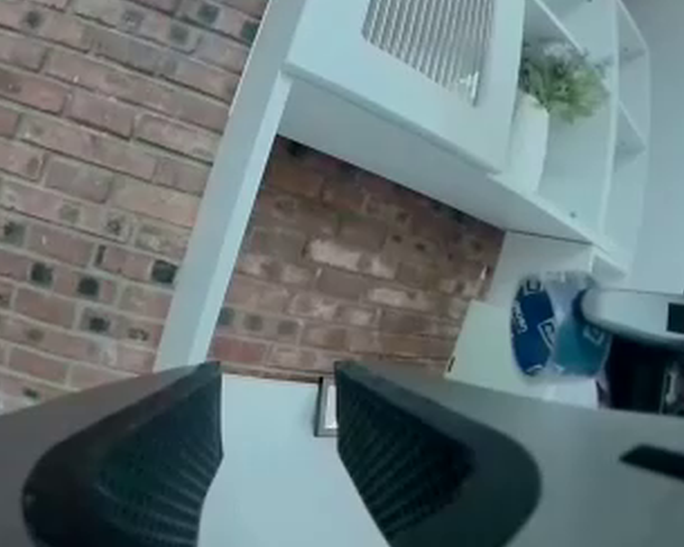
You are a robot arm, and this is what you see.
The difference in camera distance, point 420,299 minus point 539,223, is 240 mm.
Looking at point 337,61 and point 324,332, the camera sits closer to point 337,61.
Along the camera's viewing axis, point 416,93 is 321 mm out.
